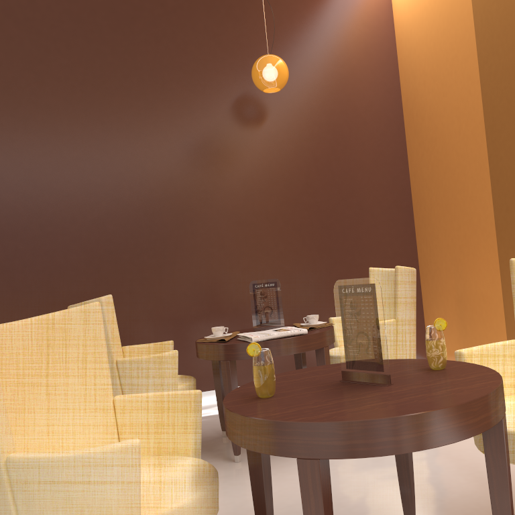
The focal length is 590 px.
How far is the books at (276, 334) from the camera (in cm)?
350.5
